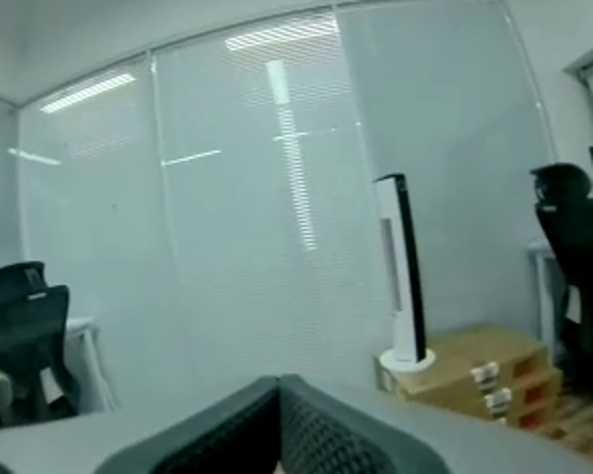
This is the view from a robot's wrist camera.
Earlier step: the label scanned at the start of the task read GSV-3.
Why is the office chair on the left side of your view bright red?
The chair on the left isn't bright red; it is black.
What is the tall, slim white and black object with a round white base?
It looks like a tower fan.
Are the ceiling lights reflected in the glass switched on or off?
Switched on.
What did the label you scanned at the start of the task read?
GSV-3
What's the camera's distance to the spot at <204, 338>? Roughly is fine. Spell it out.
One hundred sixty-six centimetres.
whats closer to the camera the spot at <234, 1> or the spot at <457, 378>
The spot at <457, 378>.
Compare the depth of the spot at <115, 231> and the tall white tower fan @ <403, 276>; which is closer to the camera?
The tall white tower fan @ <403, 276>.
